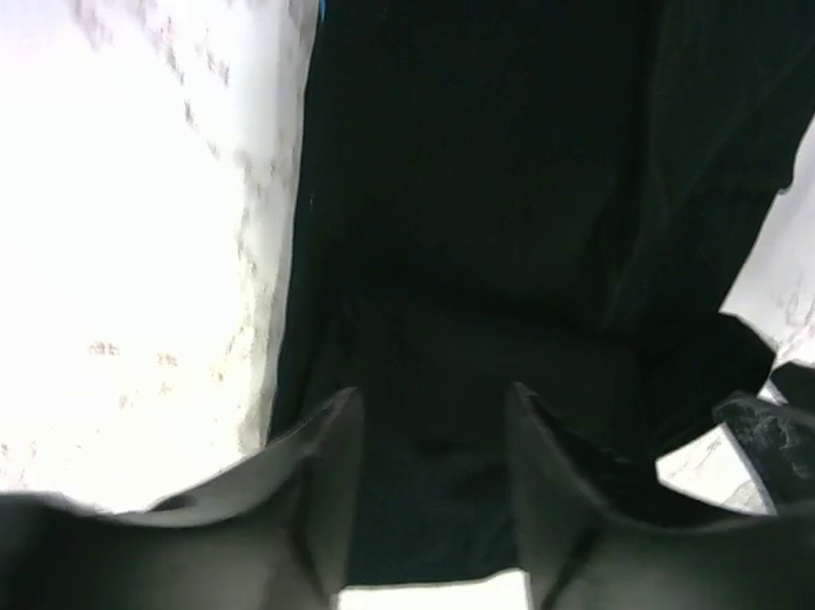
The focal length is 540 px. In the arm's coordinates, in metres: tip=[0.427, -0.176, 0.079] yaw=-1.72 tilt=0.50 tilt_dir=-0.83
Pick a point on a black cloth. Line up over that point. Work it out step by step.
Black cloth: pixel (542, 182)
Going straight down, the gripper lands at: (379, 308)
Offset right in the image ≈ 0.062 m
Offset up in the image ≈ 0.043 m
Image right, in the arm's axes = (cos(yaw), sin(yaw)) = (cos(-1.72), sin(-1.72)) = (-0.149, -0.989)
Image up, in the arm's axes = (-sin(yaw), cos(yaw)) = (0.989, -0.149)
Move = offset right · image right + offset up · image up = 0.062 · (-0.149, -0.989) + 0.043 · (0.989, -0.149) = (0.033, -0.068) m
Goal = tip + move = (0.427, -0.176) + (0.033, -0.068) = (0.460, -0.244) m
Length of the move = √(0.033² + (-0.068)²) = 0.076 m
Lined up before moving (within 0.02 m)? 0.076 ≥ 0.02, so no
